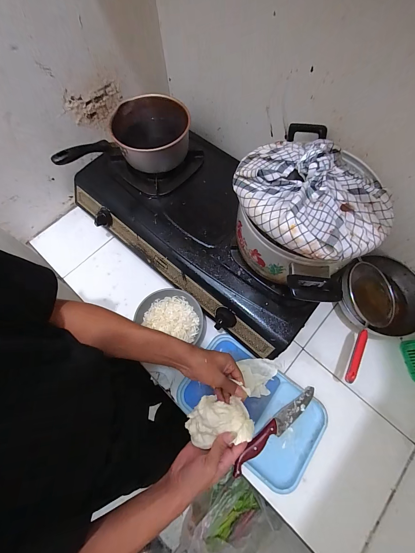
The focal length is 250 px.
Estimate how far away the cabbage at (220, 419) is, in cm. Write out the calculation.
Endpoints: (185, 423), (253, 423)
Physical size ≈ 11.9 cm
Apparent size = 253 - 185 = 68 px
Distance = focal length · physical size / apparent size = 250 · 11.9 / 68 = 43.8 cm
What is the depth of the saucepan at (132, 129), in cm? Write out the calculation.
Endpoints: (54, 154), (179, 165)
Physical size ≈ 31.1 cm
Apparent size = √((179 - 54)² + (165 - 154)²) = 125 px
Distance = focal length · physical size / apparent size = 250 · 31.1 / 125 = 62.2 cm
